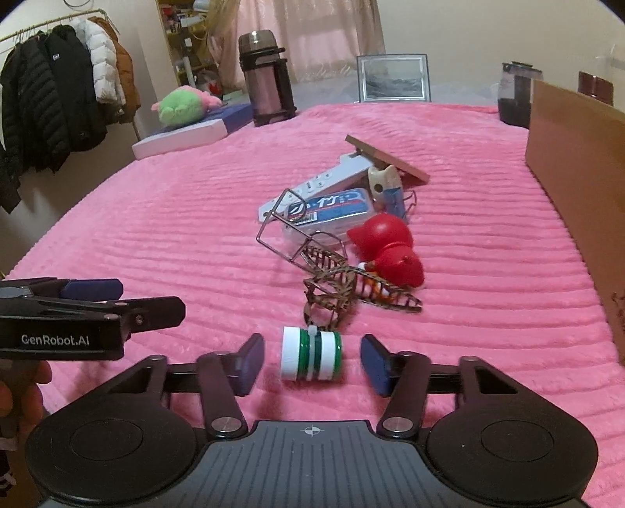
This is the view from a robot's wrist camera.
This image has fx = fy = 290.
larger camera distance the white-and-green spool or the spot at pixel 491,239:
The spot at pixel 491,239.
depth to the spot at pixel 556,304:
6.2in.
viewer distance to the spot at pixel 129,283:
11.2in.
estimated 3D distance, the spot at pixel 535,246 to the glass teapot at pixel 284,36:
No glass teapot in view.
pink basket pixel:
Not in the image.
